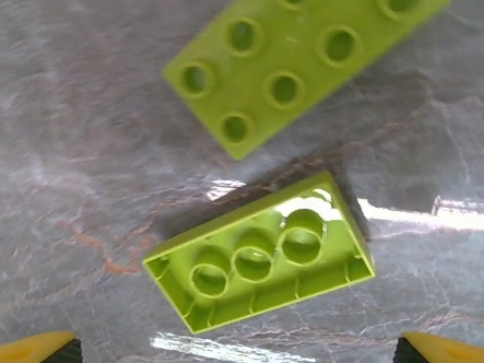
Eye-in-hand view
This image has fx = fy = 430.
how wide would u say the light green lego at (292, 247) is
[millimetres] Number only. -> 32
